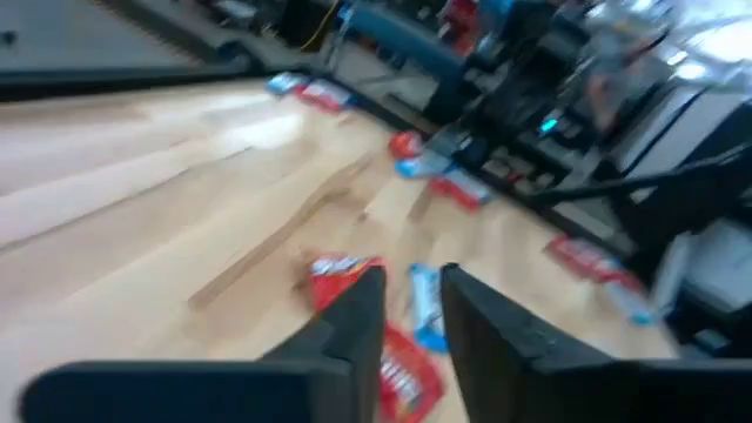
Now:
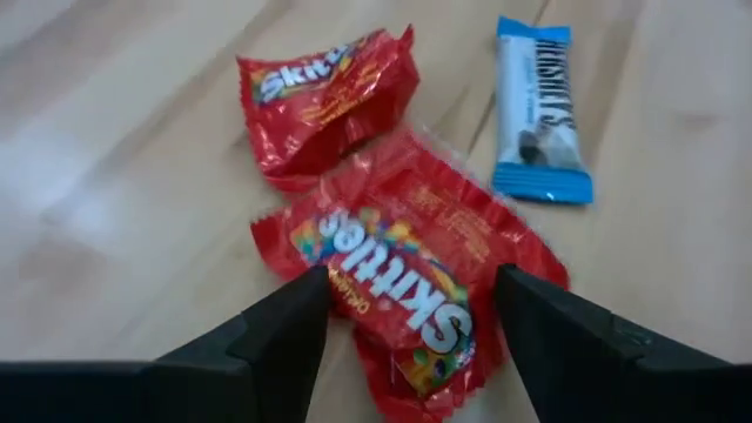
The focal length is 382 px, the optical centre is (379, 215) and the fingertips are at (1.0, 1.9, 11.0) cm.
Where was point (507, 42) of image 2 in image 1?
[415, 275]
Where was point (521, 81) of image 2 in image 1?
[423, 295]
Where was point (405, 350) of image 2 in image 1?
[396, 396]
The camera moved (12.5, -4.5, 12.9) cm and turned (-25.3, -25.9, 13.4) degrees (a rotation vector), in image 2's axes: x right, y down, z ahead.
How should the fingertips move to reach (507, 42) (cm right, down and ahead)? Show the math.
Same point in image 1: (415, 275)
Lens distortion: small
Without the rotation = (415, 275) rotated by (25.3, 25.9, -13.4) degrees = (612, 60)
Shift in x = 612 - 507 = 105 px
Pixels from centre = 612 - 379 = 233 px
Depth = (focal length * move right - pixels from centre * move ahead) / shift = (382 * 12.5 - 233 * 12.9) / 105 = (4775 - 3005.7) / 105 = 1769.3 / 105 = 16.9 cm
Right of the camera = (x - centre x) * depth / focal length = (507 - 379) * 16.9 / 382 = 5.7 cm
Down from the camera = (y - centre y) * depth / focal length = (42 - 215) * 16.9 / 382 = -7.7 cm
From the fingertips = (right, down, depth) - fingertips = (5.7, -7.7, 16.9) - (1.0, 1.9, 11.0) = (4.7, -9.6, 5.9) cm
Would the fingertips close on that exact spot? no
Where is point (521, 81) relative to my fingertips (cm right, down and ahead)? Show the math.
Same point in image 1: (423, 295)
Lens distortion: small
Without the rotation = (423, 295) rotated by (25.3, 25.9, -13.4) degrees = (626, 82)
Shift in x = 626 - 521 = 105 px
Pixels from centre = 626 - 379 = 247 px
Depth = (focal length * move right - pixels from centre * move ahead) / shift = (382 * 12.5 - 247 * 12.9) / 105 = (4775 - 3186.3) / 105 = 1588.7 / 105 = 15.1 cm
Right of the camera = (x - centre x) * depth / focal length = (521 - 379) * 15.1 / 382 = 5.6 cm
Down from the camera = (y - centre y) * depth / focal length = (81 - 215) * 15.1 / 382 = -5.3 cm
From the fingertips = (right, down, depth) - fingertips = (5.6, -5.3, 15.1) - (1.0, 1.9, 11.0) = (4.6, -7.2, 4.1) cm
Would the fingertips close on that exact spot? no
